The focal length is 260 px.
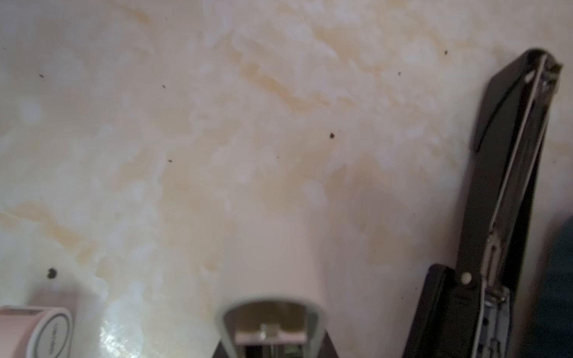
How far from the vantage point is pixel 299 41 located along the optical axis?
0.181 m

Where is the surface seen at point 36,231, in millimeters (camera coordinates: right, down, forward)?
(-136, 27, 130)

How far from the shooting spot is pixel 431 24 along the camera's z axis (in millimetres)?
200

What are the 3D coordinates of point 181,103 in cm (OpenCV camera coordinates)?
(-6.6, -4.3, 15.9)

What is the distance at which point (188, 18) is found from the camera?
17.3 centimetres

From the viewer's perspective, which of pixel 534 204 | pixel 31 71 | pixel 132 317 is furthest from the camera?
pixel 534 204

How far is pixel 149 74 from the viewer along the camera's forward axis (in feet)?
0.527

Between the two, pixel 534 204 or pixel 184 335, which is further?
pixel 534 204

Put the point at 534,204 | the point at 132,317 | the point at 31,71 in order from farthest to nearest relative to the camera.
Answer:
1. the point at 534,204
2. the point at 31,71
3. the point at 132,317

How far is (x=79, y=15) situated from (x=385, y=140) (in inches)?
8.24

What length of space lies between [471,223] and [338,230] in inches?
2.93

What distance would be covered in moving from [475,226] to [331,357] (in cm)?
12.2

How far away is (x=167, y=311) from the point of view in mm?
131

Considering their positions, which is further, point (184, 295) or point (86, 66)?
point (86, 66)

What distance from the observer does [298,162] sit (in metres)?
0.161

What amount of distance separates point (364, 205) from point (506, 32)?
0.170m

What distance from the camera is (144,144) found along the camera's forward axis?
15.0 centimetres

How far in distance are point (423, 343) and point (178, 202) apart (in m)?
0.154

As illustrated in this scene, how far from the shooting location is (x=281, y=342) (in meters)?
0.069

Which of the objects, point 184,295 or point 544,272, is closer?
point 184,295

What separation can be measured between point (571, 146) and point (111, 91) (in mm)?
309

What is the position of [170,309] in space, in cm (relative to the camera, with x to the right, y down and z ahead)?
(-6.3, 6.6, 13.2)

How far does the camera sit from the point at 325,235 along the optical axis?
0.153m
